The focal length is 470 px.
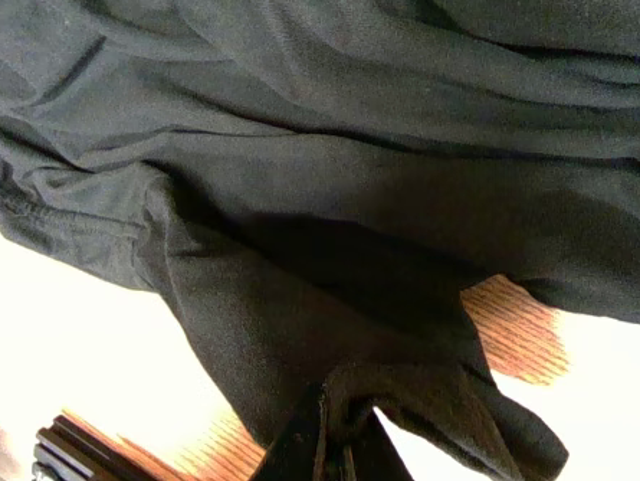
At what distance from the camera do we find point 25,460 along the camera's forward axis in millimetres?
381

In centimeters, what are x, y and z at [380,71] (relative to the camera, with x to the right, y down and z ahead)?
(2.1, -5.7, 15.8)

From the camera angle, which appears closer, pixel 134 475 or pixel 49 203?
pixel 49 203

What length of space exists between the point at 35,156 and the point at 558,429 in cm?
28.1

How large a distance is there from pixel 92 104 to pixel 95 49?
2.4 cm

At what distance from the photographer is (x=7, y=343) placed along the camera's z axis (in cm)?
33.9

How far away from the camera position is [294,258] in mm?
196

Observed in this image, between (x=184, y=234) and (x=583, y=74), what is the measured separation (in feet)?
0.50

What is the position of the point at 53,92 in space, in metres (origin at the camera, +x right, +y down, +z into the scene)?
(-0.122, -0.068, 0.217)

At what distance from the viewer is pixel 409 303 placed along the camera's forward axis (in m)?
0.18

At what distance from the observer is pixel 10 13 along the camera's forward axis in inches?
7.70

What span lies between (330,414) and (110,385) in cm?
27.5

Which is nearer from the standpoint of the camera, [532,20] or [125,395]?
[532,20]

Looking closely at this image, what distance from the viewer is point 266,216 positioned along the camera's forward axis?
19.8 cm

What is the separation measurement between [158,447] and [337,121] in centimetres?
25.1

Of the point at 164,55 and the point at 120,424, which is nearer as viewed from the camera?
the point at 164,55

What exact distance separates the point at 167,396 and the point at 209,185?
0.15 metres

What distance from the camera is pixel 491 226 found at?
163 millimetres

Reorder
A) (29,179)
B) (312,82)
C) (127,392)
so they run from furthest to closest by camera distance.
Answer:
(127,392) → (29,179) → (312,82)

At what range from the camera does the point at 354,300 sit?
18.4 cm

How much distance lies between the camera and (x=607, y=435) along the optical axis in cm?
19.0

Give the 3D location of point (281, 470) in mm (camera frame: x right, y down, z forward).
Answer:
(-5, 30, 61)

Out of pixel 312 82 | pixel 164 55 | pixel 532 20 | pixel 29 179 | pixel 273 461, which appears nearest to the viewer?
pixel 273 461
